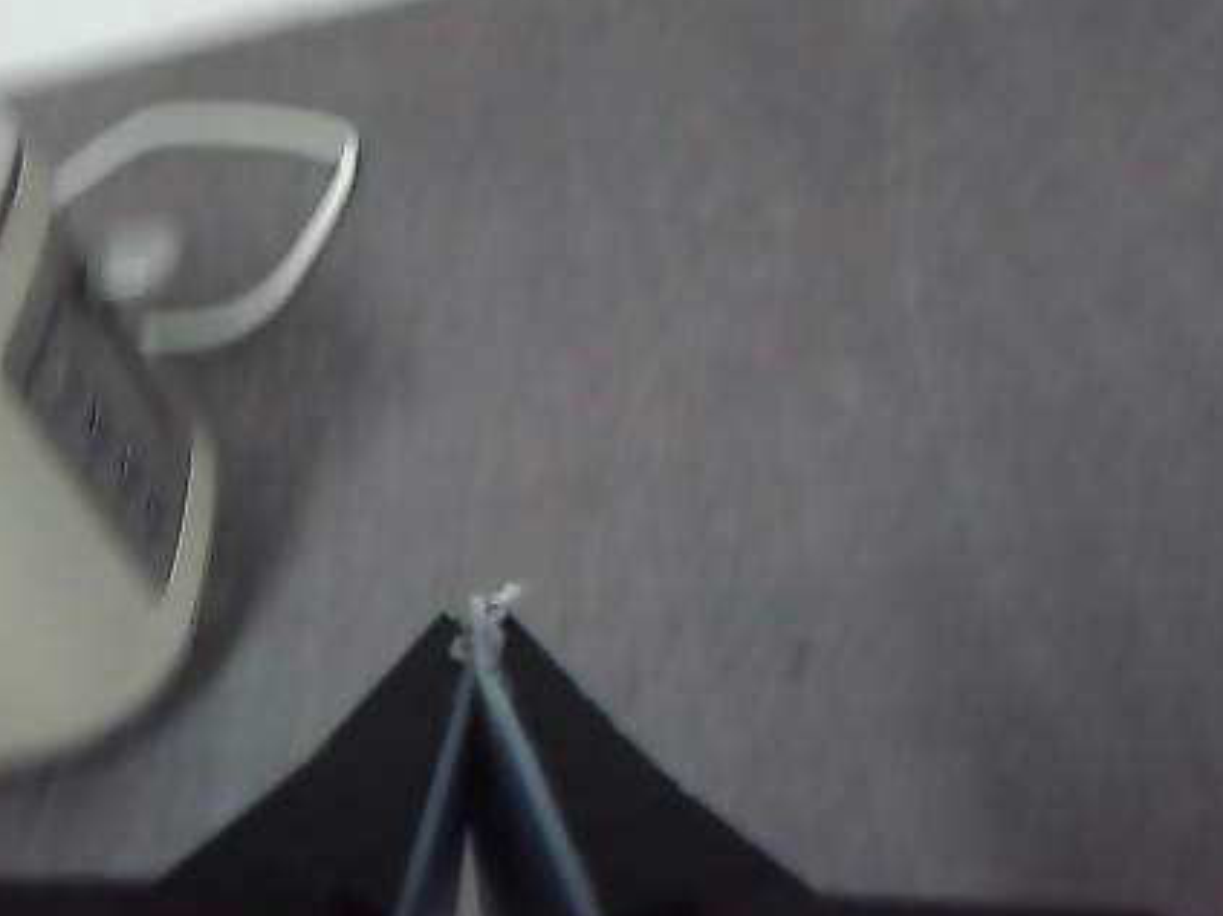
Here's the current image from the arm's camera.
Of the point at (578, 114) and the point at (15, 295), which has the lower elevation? the point at (578, 114)
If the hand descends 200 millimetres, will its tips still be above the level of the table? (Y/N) Y
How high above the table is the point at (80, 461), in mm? 109 millimetres
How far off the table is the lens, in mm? 356 millimetres
